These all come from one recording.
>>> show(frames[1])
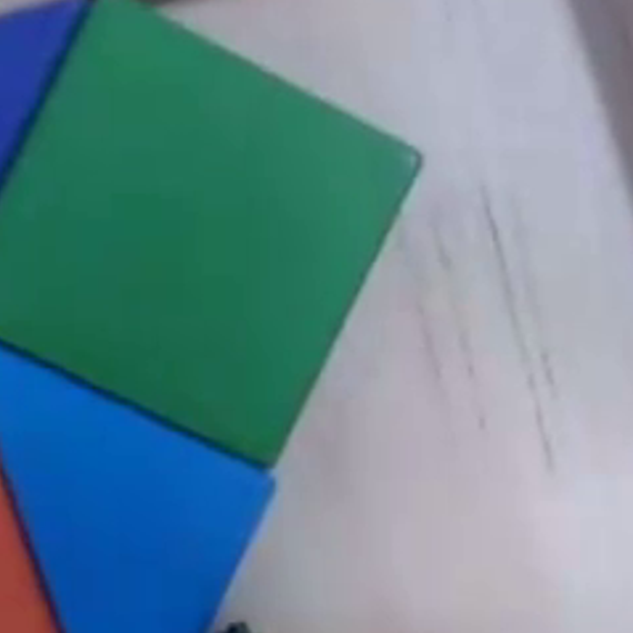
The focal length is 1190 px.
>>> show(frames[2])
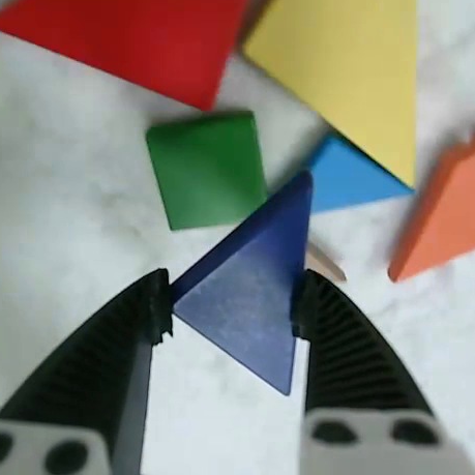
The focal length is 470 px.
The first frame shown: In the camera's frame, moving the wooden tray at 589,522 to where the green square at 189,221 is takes 4.2 cm left, 3.0 cm up and 1.4 cm back.
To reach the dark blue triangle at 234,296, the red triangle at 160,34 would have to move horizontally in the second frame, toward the right.
